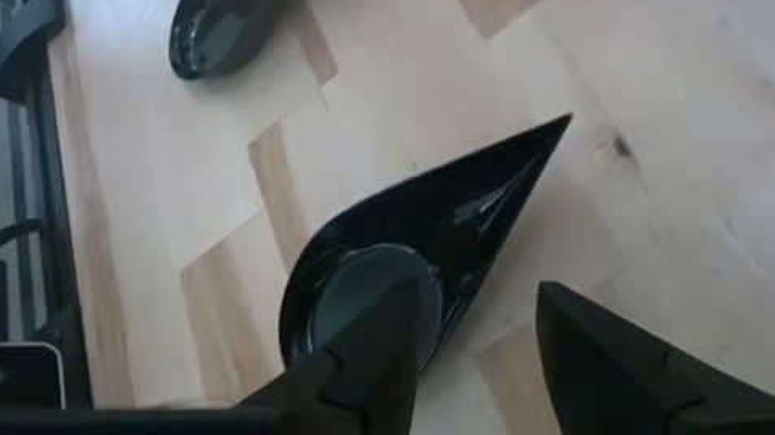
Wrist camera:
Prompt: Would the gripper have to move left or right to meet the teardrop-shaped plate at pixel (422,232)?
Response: left

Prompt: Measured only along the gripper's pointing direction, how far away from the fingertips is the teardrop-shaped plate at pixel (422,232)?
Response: about 2.1 centimeters

